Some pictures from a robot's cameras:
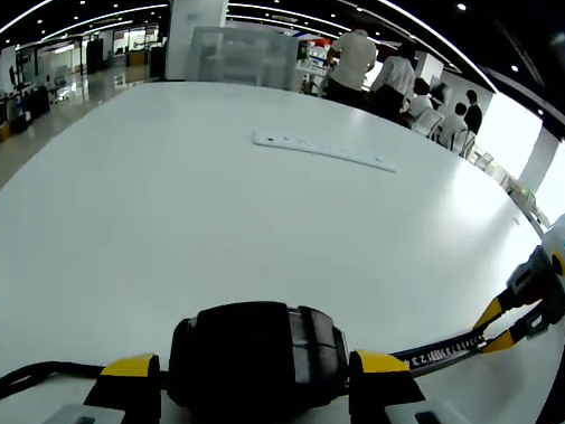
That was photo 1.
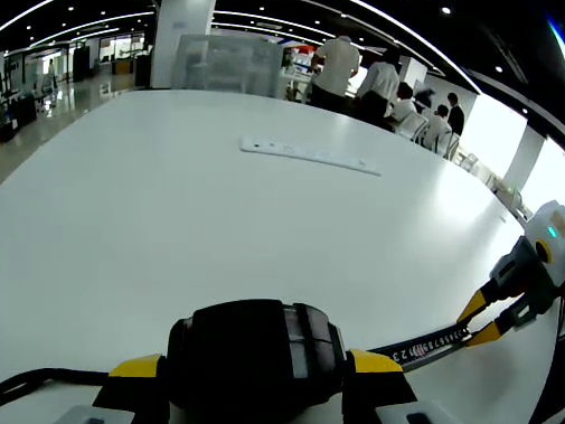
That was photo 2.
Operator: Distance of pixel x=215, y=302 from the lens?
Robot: 0.160 metres
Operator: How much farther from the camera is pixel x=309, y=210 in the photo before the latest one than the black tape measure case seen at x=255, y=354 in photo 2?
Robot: 0.196 metres
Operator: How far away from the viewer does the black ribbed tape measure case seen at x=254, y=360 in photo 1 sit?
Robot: 0.064 metres
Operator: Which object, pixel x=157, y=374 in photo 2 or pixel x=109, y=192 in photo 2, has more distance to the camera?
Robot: pixel x=109, y=192 in photo 2
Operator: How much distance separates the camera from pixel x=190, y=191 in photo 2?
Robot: 0.256 metres
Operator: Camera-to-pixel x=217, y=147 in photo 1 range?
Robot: 0.336 metres
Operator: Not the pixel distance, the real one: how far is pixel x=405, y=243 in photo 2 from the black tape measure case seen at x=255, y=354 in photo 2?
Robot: 0.271 metres
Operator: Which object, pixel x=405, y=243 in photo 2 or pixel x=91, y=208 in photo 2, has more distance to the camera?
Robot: pixel x=405, y=243 in photo 2
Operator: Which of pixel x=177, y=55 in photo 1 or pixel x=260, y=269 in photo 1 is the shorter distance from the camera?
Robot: pixel x=260, y=269 in photo 1
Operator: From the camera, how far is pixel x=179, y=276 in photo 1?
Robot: 0.167 metres
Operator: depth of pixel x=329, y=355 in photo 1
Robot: 0.076 metres
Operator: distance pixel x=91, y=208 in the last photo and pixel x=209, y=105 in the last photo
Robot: 0.461 metres
